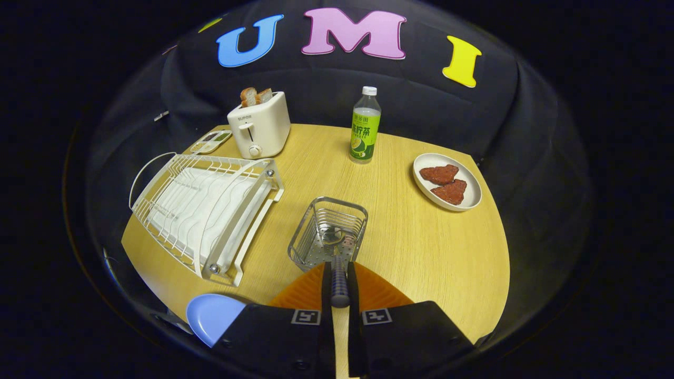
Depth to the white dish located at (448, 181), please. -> 35.5 centimeters
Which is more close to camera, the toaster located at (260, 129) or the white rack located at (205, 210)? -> the white rack
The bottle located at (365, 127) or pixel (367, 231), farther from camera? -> the bottle located at (365, 127)
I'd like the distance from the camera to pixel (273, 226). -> 28.0 centimeters
